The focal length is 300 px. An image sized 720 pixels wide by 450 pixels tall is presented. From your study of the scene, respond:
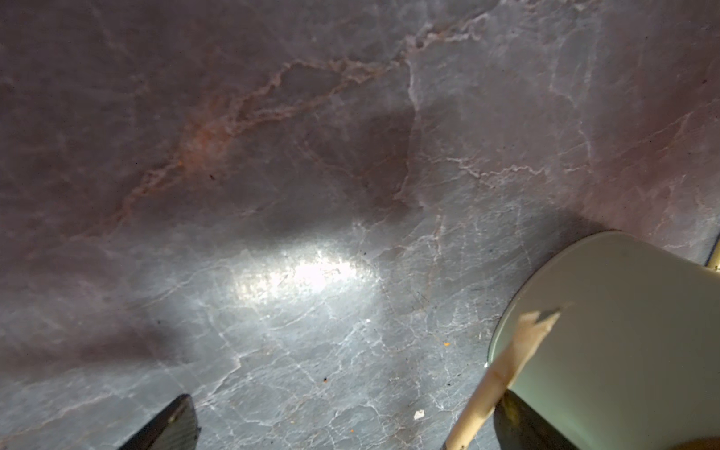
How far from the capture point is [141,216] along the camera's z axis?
0.08 meters

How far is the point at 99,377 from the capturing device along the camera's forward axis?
0.302ft

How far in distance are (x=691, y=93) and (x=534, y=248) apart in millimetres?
86

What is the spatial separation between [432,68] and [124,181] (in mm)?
91

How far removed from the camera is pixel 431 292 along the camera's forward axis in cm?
12.9

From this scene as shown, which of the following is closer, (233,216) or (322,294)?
(233,216)

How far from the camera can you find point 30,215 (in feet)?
0.23

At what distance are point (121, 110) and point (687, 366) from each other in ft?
0.59

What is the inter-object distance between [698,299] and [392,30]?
139 millimetres

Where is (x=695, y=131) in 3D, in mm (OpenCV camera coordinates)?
(153, -40, 147)

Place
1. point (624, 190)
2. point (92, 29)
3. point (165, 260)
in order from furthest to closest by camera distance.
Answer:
point (624, 190) → point (165, 260) → point (92, 29)

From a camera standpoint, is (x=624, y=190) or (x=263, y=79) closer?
(x=263, y=79)

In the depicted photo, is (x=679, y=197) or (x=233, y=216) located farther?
(x=679, y=197)

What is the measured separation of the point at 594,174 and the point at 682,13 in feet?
0.19

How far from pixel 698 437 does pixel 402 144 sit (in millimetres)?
119

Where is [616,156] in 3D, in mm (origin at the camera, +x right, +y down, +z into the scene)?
(110, -27, 136)

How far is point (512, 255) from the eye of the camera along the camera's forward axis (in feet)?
0.45

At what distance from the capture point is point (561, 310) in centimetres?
13.3

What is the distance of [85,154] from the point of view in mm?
70

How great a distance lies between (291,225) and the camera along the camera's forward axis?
96 mm

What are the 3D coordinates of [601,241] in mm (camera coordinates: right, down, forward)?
(114, 8, 148)

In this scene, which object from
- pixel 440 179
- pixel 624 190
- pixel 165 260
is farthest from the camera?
pixel 624 190

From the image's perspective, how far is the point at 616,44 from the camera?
0.11 metres
